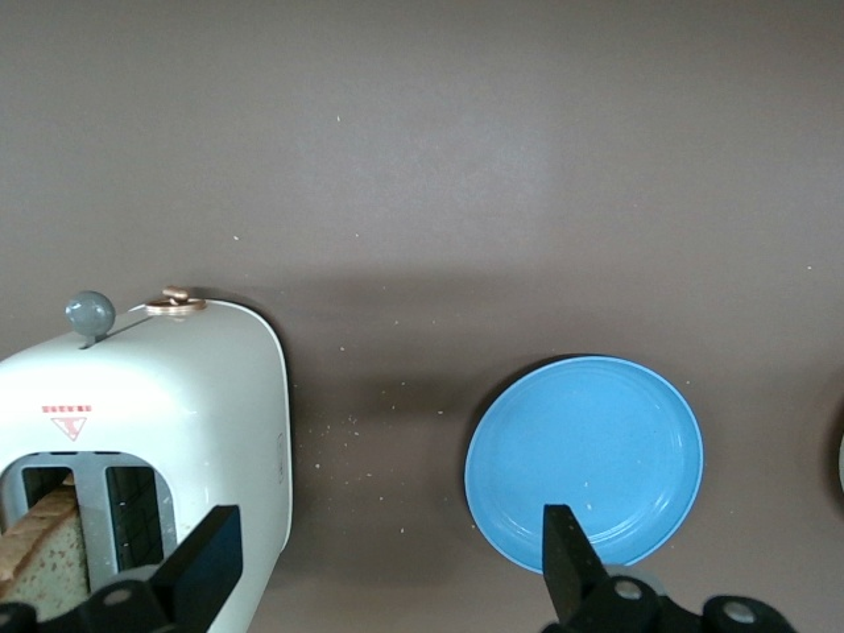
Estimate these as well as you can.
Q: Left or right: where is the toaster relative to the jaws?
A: Left
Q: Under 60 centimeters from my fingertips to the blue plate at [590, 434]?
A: Yes
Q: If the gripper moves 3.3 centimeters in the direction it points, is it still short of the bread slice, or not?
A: Yes
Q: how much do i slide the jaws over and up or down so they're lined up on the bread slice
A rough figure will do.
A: Left 17 centimeters and down 5 centimeters
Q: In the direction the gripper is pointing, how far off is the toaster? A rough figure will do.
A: Approx. 9 centimeters
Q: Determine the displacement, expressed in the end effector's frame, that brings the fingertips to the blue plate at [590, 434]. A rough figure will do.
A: Right 15 centimeters, down 6 centimeters and forward 27 centimeters
